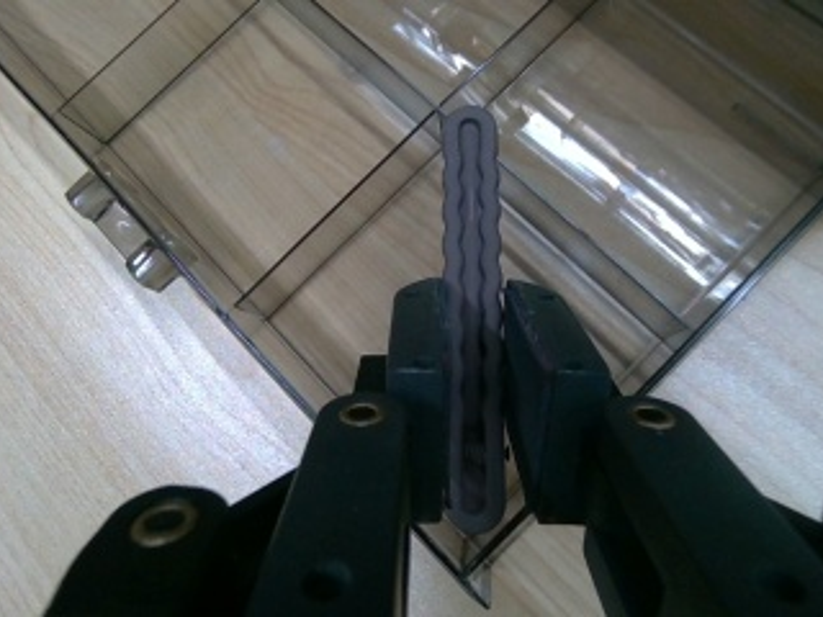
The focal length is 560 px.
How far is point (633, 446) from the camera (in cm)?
6.5
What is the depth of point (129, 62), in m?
0.16
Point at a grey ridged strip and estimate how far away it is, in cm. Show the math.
Position in the image: (469, 134)
Edges: (470, 109), (475, 533)
Span in pixels = sqrt((475 - 470)**2 + (533 - 109)**2) = 424 px
Actual span ~ 7.3 cm
Distance = focal length * actual span / span in pixels = 560 * 7.3 / 424 = 9.6 cm
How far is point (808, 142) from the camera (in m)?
0.14
